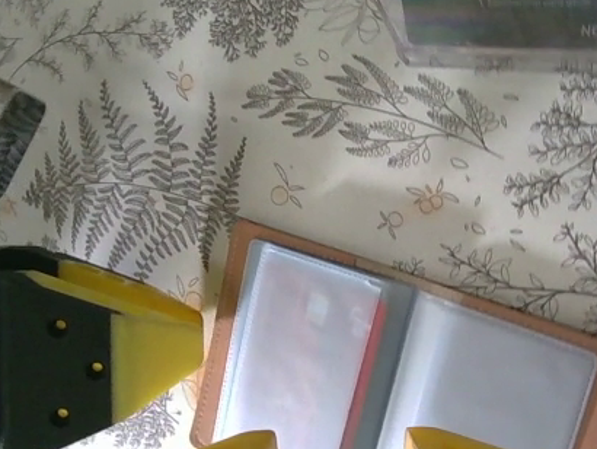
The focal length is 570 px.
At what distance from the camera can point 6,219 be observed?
1.117 ft

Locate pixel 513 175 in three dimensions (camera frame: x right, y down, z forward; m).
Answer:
(0.071, -0.016, 0.185)

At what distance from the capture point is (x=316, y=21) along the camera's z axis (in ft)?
0.743

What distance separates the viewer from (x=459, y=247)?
195mm

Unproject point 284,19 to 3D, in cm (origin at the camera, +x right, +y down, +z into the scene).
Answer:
(-0.5, -8.3, 23.5)

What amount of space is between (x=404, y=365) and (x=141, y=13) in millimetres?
205

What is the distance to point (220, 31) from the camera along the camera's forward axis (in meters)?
0.253

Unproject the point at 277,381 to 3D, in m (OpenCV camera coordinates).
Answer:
(-0.008, 0.061, 0.222)

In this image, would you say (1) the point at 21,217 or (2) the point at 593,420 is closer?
(2) the point at 593,420

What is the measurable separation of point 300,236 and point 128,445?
147 millimetres

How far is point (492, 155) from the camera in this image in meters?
0.189

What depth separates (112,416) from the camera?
182 millimetres

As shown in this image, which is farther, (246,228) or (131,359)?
(246,228)

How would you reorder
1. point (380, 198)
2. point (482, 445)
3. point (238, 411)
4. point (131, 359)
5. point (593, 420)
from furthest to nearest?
point (238, 411) → point (380, 198) → point (131, 359) → point (593, 420) → point (482, 445)

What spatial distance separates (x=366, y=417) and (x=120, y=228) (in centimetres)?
15.7

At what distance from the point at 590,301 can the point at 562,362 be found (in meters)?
0.021

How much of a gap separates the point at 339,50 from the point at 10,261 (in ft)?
0.491

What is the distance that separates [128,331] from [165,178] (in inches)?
4.10

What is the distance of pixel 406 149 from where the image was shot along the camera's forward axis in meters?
0.206

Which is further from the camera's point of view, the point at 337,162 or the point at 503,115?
the point at 337,162

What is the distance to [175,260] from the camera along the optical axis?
0.268 m

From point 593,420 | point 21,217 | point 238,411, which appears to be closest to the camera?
point 593,420

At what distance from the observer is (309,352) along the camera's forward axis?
0.702ft
